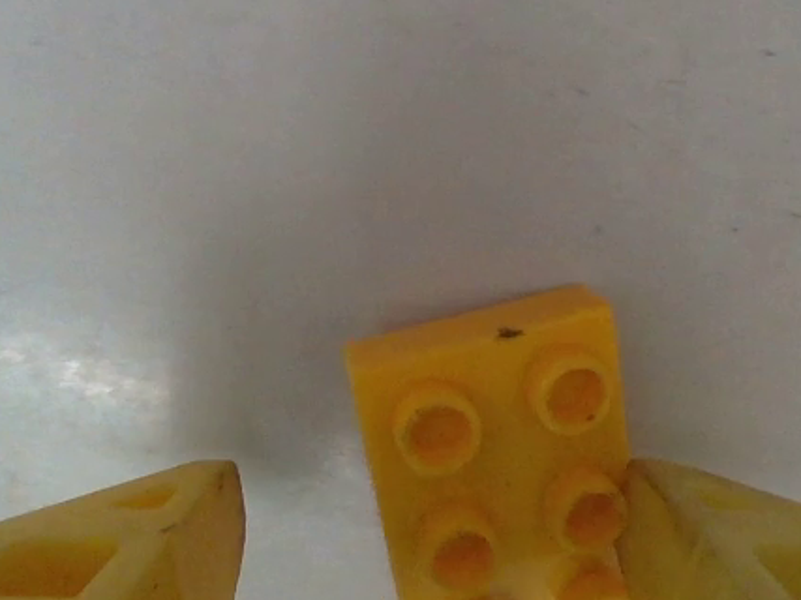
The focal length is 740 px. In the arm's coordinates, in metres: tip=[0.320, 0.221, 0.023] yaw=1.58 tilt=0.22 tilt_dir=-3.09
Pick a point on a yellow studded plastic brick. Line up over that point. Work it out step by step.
Yellow studded plastic brick: pixel (507, 480)
Spot straight below the gripper: (436, 499)
Gap right in the image: about 0.009 m
Gap up in the image: about 0.004 m
Image right, in the arm's axes = (cos(yaw), sin(yaw)) = (cos(1.58), sin(1.58)) = (-0.009, 1.000)
Image up, in the arm's axes = (-sin(yaw), cos(yaw)) = (-1.000, -0.009)
Move = gap right * image right + gap up * image up = 0.009 * (-0.009, 1.000) + 0.004 * (-1.000, -0.009) = (-0.004, 0.009) m
Goal = tip + move = (0.320, 0.221) + (-0.004, 0.009) = (0.316, 0.230) m
Distance to move = sqrt((-0.004)^2 + 0.009^2) = 0.010 m
Lined up before moving (within 0.02 m)? 0.010 < 0.02, so yes
